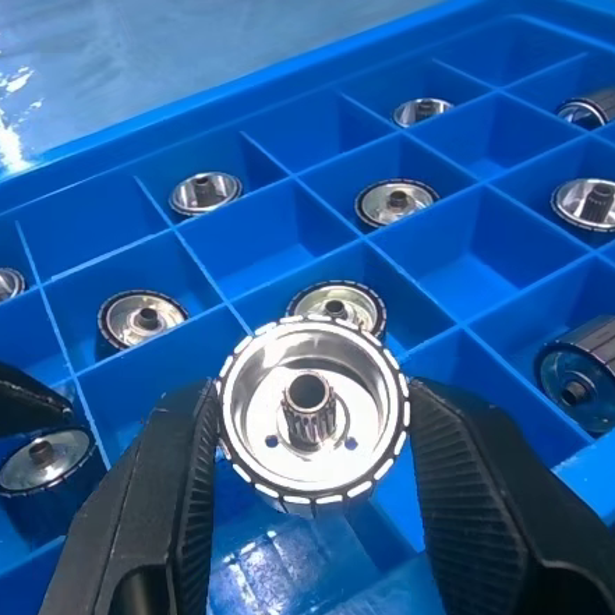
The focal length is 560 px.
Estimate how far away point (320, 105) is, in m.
0.26
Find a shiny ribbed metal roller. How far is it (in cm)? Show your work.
Pixel: (313, 391)
Edge pixels: (305, 317), (324, 514)
Apparent size = sqrt((324 - 305)^2 + (514 - 317)^2) = 198 px
Actual size ≈ 3.8 cm
Depth = focal length * actual size / apparent size = 560 * 3.8 / 198 = 10.7 cm
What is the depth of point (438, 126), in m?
0.25
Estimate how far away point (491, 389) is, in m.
0.16
